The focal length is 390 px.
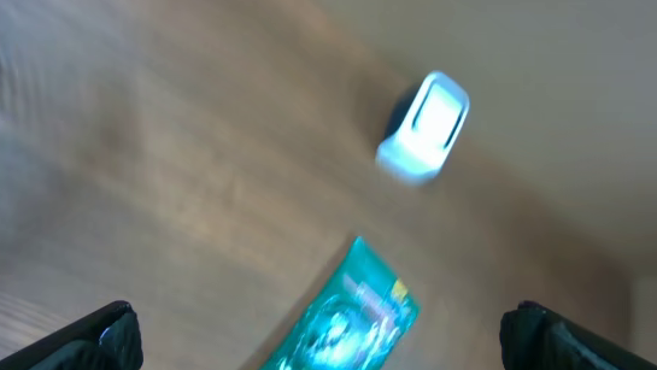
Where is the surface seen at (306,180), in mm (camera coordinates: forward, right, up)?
(513, -28, 6)

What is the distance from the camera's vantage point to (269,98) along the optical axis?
1.685ft

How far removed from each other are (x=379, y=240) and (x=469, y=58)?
0.294m

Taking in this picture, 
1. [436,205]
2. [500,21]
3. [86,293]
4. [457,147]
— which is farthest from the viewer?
[457,147]

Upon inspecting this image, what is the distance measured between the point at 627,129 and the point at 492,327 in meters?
0.359

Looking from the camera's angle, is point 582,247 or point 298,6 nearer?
point 298,6

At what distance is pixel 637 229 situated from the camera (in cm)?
75.4

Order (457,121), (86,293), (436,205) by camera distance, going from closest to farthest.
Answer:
1. (86,293)
2. (457,121)
3. (436,205)

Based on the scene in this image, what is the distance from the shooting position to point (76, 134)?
1.288 ft

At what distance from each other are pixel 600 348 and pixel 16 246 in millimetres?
433

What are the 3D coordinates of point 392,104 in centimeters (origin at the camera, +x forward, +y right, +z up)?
(62.1, 10.1, 12.8)

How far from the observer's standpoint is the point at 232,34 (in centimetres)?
50.7

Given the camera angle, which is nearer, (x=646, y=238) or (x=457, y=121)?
(x=457, y=121)

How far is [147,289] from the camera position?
39.4 centimetres

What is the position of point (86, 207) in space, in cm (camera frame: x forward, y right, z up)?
(38.2, -23.8, -2.3)

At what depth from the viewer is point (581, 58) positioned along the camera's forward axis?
0.498 metres

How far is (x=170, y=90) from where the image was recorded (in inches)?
17.73

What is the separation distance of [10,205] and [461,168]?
607mm

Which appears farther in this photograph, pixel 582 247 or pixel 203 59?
pixel 582 247

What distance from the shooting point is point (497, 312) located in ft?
2.086

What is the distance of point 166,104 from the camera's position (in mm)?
445

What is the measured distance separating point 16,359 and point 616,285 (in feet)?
3.427

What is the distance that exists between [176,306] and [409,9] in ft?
1.549
